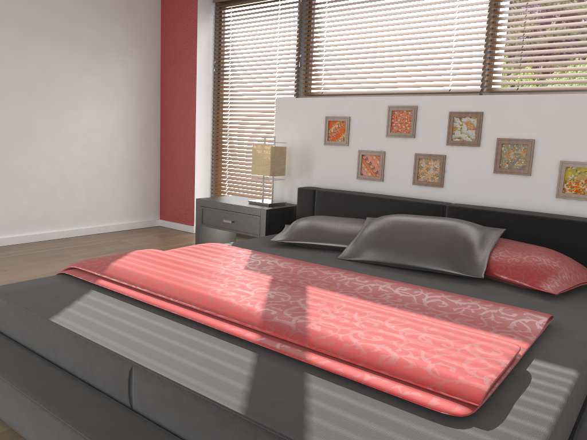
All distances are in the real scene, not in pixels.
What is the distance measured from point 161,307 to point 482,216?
1.89 metres

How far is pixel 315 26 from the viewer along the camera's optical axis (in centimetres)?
397

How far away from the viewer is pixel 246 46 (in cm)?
442

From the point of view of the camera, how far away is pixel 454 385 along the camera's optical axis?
46.5 inches

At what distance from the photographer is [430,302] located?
1.83 metres

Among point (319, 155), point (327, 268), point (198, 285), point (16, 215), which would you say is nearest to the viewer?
point (198, 285)

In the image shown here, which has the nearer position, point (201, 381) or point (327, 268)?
point (201, 381)

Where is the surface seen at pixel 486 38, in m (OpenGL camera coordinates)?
(1.21, 1.14, -3.19)

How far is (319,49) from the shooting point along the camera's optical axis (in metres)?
3.97

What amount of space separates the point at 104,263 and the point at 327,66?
2529 mm

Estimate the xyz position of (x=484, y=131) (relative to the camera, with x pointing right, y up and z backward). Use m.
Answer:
(1.10, 0.51, -2.94)

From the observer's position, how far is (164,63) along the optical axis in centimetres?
474

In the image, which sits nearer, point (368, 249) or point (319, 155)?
point (368, 249)

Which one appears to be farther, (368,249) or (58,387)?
(368,249)

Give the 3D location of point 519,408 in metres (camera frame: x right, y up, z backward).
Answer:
(0.52, -0.44, -1.17)

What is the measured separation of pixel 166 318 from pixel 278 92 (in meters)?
2.98

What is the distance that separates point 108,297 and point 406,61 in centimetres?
258

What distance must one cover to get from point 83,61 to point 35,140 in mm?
776

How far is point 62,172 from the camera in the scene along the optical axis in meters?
4.15

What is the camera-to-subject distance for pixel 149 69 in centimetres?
468

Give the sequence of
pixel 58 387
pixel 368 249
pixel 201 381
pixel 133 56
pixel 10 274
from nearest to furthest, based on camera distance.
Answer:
pixel 201 381, pixel 58 387, pixel 368 249, pixel 10 274, pixel 133 56

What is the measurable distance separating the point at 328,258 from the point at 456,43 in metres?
1.78

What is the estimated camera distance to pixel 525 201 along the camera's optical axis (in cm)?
284
